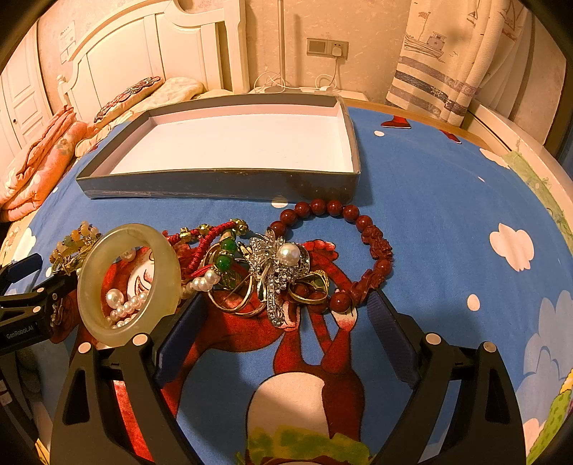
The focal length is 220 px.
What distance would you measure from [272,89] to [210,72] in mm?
337

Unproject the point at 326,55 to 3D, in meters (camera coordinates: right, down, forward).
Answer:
(0.164, -0.780, 0.701)

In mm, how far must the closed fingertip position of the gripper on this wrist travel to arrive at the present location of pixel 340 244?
46

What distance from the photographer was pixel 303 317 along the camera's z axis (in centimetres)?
11.2

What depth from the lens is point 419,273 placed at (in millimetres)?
125

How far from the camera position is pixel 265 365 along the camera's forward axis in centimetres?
9.7

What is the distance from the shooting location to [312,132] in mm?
226

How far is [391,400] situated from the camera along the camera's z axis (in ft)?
0.265

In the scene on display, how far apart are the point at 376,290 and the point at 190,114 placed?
1.049 feet

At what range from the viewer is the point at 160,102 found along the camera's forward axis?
25.34 inches

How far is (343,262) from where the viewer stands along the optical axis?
0.132 m

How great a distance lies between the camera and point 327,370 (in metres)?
0.095

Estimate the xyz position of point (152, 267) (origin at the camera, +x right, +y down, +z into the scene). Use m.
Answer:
(-0.091, 0.021, 0.127)

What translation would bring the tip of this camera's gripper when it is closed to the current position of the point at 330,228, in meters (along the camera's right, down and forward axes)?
(0.028, -0.042, 0.019)

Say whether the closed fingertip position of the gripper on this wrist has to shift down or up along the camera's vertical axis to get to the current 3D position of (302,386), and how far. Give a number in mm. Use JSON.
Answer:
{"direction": "down", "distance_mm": 37}

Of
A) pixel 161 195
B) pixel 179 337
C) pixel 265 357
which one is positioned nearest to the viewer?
pixel 179 337

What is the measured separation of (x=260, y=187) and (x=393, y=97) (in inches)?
27.77

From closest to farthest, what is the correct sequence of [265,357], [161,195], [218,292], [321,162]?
[265,357] → [218,292] → [161,195] → [321,162]

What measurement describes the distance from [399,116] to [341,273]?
0.990 ft

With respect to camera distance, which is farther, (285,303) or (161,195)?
(161,195)

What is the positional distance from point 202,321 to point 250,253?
0.045 m

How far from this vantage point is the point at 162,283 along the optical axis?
0.307 feet

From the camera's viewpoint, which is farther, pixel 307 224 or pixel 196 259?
pixel 307 224

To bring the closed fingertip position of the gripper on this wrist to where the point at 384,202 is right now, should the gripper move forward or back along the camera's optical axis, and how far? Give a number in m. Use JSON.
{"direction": "forward", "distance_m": 0.034}

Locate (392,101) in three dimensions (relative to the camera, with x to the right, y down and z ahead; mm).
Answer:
(350, -455, 579)

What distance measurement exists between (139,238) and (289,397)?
0.397 ft

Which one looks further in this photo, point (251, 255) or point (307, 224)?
point (307, 224)
